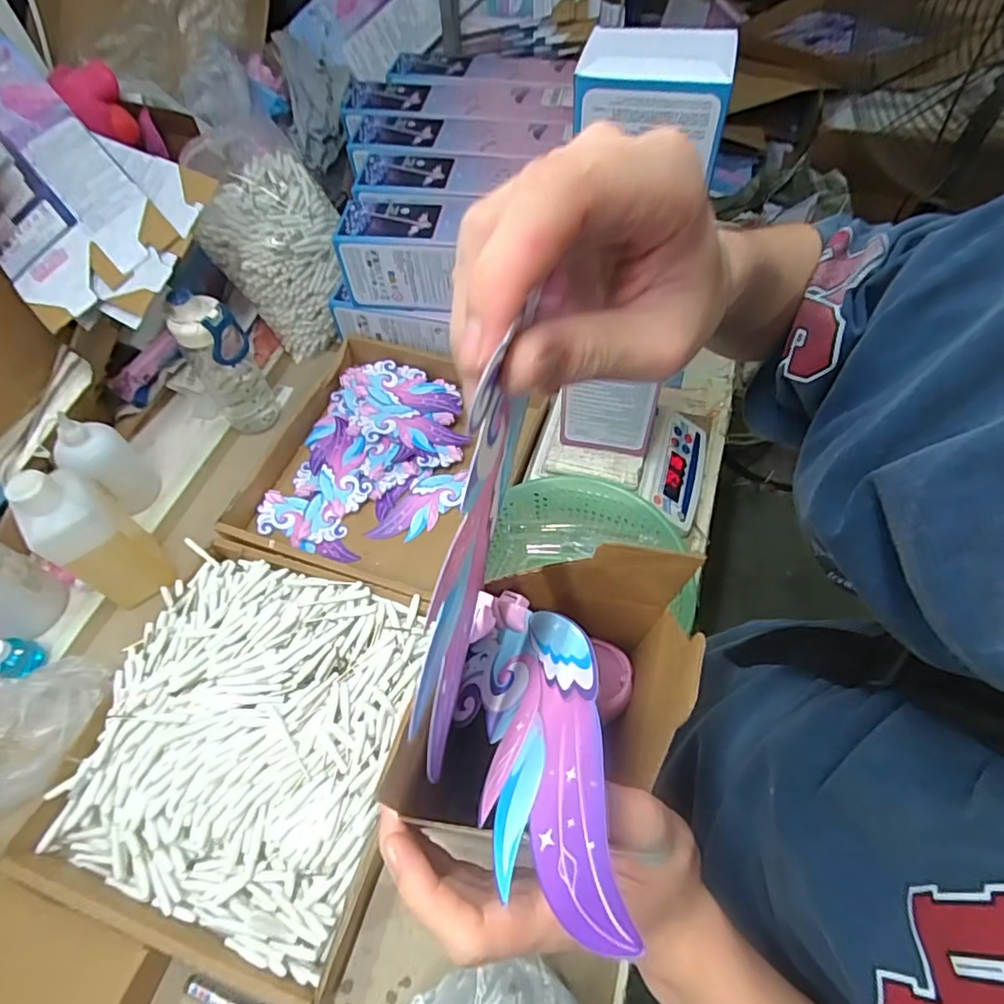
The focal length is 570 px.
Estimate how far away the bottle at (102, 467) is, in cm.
76.2
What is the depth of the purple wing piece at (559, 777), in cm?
21.9
